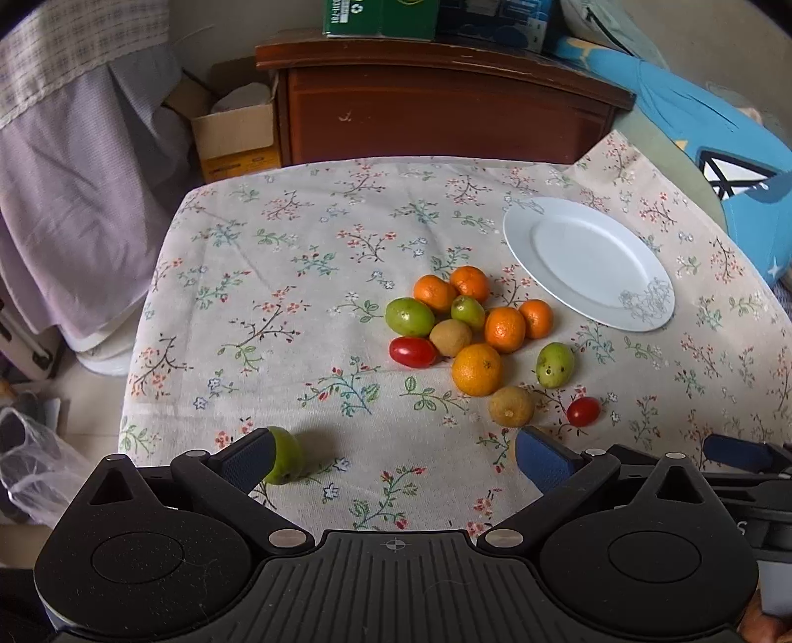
- the red cherry tomato near [411, 351] max extent: 1.3 in.
- required jaw opening for the red cherry tomato near [411, 351]: 0.8 in.
- required jaw opening for the green fruit near [408, 315]: 1.4 in.
- more remote of the white plate and the green fruit near [408, 315]: The white plate.
